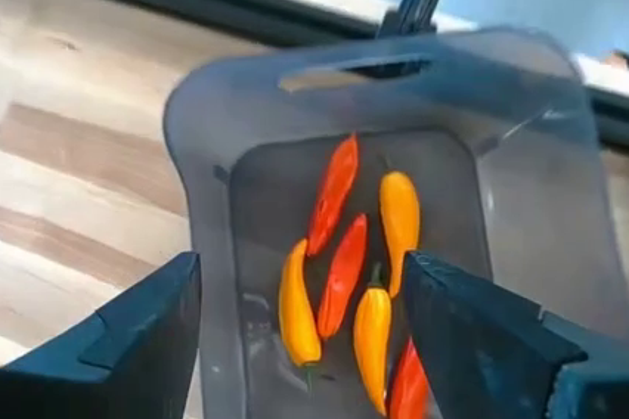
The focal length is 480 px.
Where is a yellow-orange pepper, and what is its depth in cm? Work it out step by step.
Position in the image: (297, 323)
Edge pixels: (289, 256), (304, 364)
Size in the image = √((304 − 289)² + (364 − 256)²) = 109 px
Physical size ≈ 4.8 cm
Distance = focal length × physical size / size in the image = 480 × 4.8 / 109 = 21.1 cm
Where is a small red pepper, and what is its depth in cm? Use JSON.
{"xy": [409, 388], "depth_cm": 20.5}
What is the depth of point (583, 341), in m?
0.066
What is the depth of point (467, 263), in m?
0.223
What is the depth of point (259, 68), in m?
0.166
